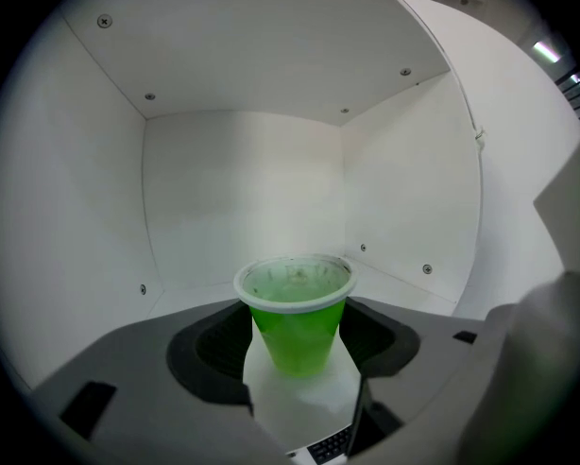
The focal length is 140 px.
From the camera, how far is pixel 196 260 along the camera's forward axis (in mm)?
216

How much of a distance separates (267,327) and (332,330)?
39mm

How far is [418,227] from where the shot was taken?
0.162 meters

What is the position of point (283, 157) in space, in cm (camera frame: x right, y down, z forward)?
(-1.2, -13.5, 23.7)

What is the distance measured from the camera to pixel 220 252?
229 millimetres

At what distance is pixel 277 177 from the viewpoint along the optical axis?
0.788 ft

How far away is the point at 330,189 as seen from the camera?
0.923 ft

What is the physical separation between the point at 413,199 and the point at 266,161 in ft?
0.788

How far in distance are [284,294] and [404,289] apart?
0.629 ft

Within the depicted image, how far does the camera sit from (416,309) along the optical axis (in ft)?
0.424

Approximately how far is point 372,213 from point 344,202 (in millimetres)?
76

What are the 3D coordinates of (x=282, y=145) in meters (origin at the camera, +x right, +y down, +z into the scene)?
(-0.013, -0.158, 0.232)

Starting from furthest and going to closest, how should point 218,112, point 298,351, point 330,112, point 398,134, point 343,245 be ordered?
point 343,245
point 330,112
point 218,112
point 398,134
point 298,351

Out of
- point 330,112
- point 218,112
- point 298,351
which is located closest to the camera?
point 298,351

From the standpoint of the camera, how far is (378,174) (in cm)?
20.9

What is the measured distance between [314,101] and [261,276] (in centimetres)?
27.1

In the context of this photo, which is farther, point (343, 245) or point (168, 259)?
point (343, 245)

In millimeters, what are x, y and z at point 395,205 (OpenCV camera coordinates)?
(167, -42, 192)

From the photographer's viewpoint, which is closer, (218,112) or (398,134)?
(398,134)

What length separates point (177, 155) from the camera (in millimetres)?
176

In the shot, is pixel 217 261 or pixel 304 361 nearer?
pixel 304 361

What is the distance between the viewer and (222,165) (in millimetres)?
205

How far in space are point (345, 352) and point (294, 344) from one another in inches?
2.92
